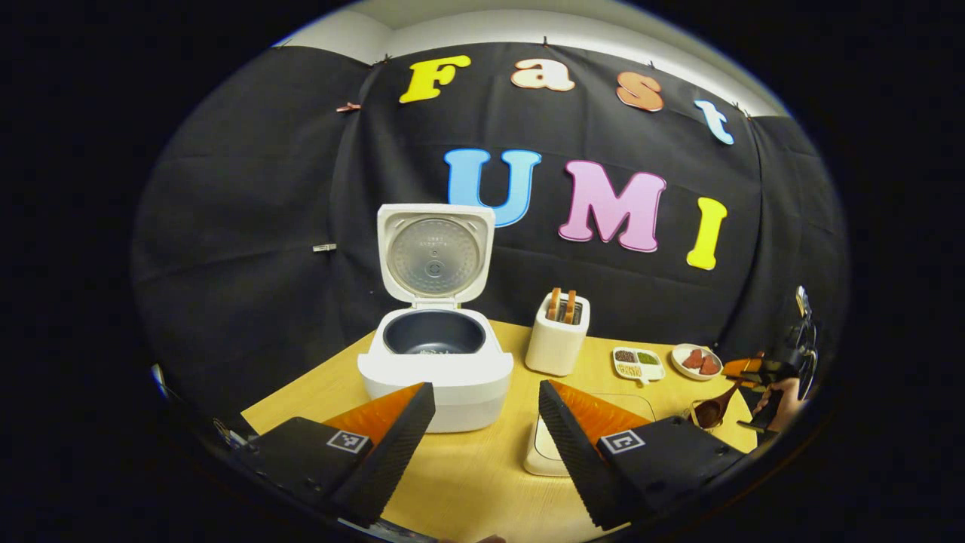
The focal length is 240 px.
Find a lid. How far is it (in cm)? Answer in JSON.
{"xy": [433, 234], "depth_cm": 47.8}
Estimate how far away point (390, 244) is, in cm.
46.8
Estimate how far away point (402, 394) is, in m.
0.121
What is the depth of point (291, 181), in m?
0.605
